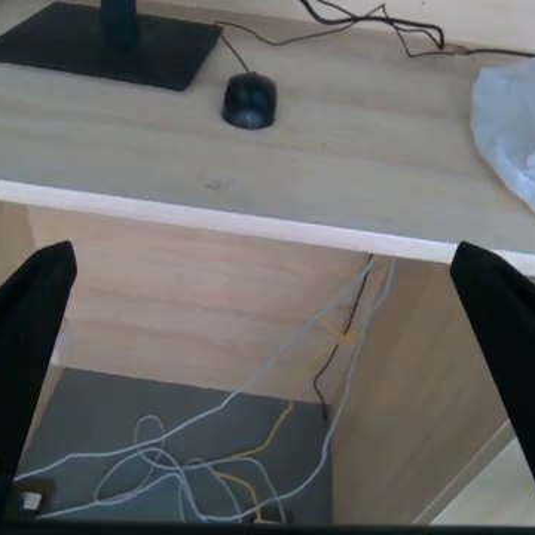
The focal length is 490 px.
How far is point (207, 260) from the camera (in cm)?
95.2
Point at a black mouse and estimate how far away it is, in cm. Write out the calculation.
Position in the image: (250, 104)
Endpoints: (225, 101), (275, 101)
Apparent size = 275 - 225 = 50 px
True size ≈ 4.6 cm
Distance = focal length · true size / apparent size = 490 · 4.6 / 50 = 45.1 cm
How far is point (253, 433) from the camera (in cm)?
117.8
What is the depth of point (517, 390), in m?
0.103
